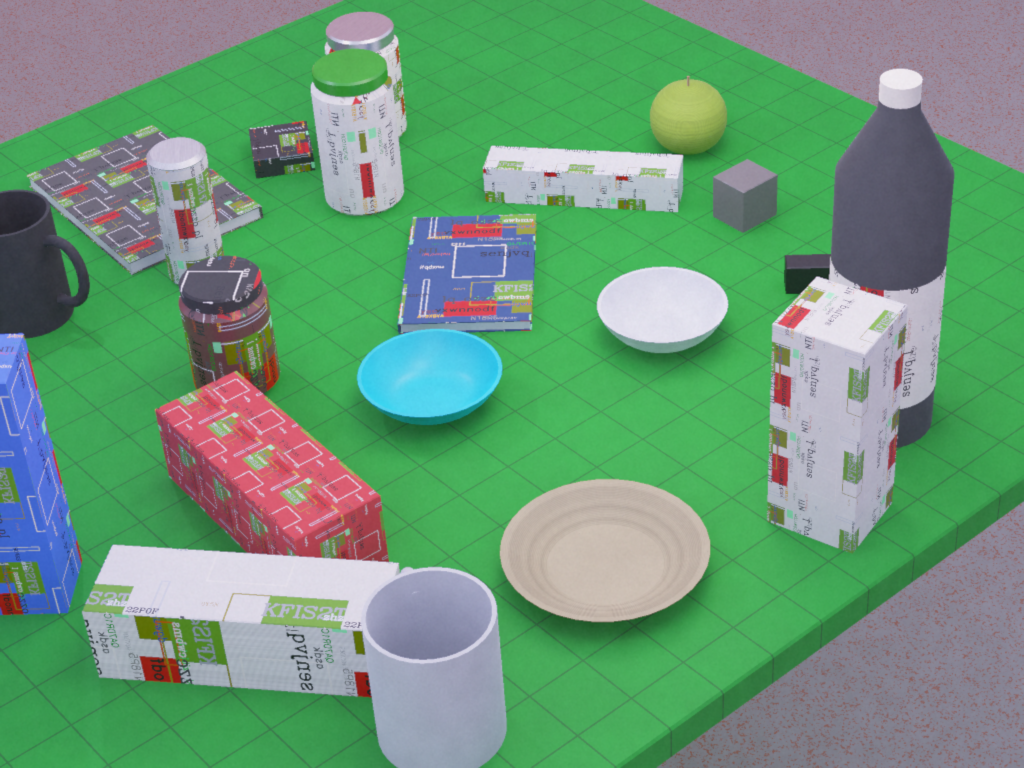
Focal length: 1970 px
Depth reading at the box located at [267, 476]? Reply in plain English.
The camera is 1.48 m from the box located at [267, 476].

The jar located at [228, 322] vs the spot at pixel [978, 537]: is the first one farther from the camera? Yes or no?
No.

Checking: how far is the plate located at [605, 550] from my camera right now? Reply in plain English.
1.50 m, roughly.

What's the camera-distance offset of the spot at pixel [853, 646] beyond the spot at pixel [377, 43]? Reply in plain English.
Looks like 0.38 m.

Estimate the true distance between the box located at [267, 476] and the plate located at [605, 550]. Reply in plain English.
Close to 0.26 m.

